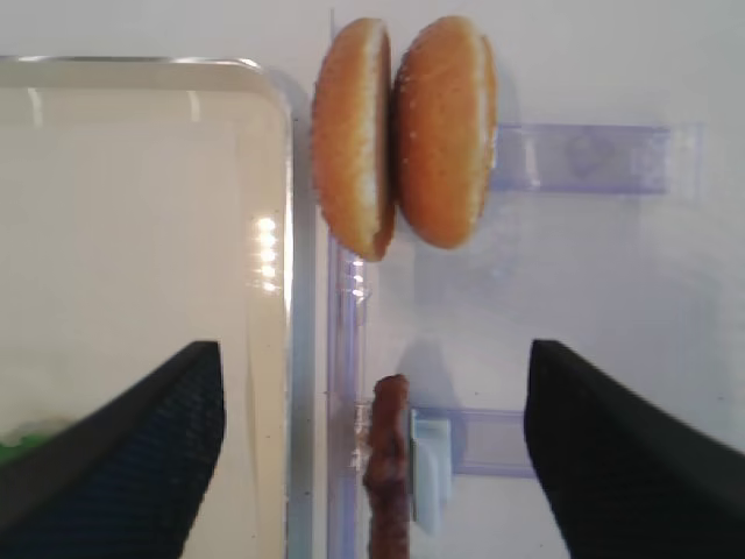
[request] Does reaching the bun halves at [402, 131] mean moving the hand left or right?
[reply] right
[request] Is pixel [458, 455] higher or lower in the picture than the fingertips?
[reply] lower
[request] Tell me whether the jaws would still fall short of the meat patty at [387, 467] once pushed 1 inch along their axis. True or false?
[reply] true
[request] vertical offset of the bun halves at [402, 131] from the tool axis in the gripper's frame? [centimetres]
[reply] up: 3.6
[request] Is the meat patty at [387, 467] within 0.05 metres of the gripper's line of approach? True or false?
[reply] false
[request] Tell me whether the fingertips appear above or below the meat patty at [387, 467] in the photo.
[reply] above
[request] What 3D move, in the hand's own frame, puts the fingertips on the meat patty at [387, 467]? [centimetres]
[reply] right: 0.5, down: 8.1, forward: 6.4
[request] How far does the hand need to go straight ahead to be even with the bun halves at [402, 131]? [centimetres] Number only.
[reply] 11.1
